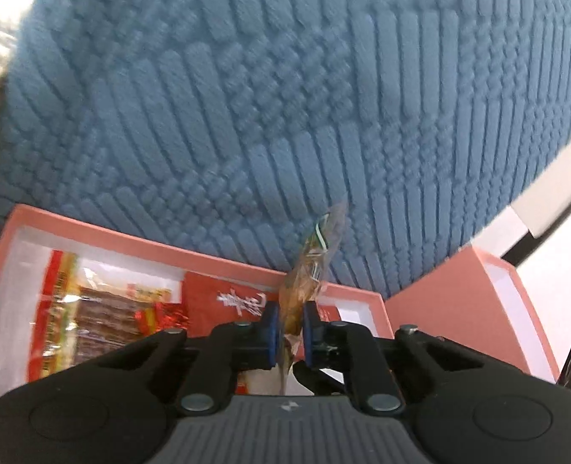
the blue cushion at pixel <292, 97> depth estimate ... 13.6 cm
more distant: the spot at pixel <545, 311> or the spot at pixel <116, 258> ... the spot at pixel <545, 311>
Euclidean distance the spot at pixel <433, 385> to the blue cushion at pixel <292, 97> ... 12.9 cm
farther from camera (the spot at pixel <148, 257> vs the spot at pixel <433, 385>) ... the spot at pixel <148, 257>
measured distance the spot at pixel <501, 75> to the spot at pixel <133, 157> ... 20.2 cm
distant one of the spot at pixel <517, 178>, the spot at pixel <133, 157> ... the spot at pixel <517, 178>
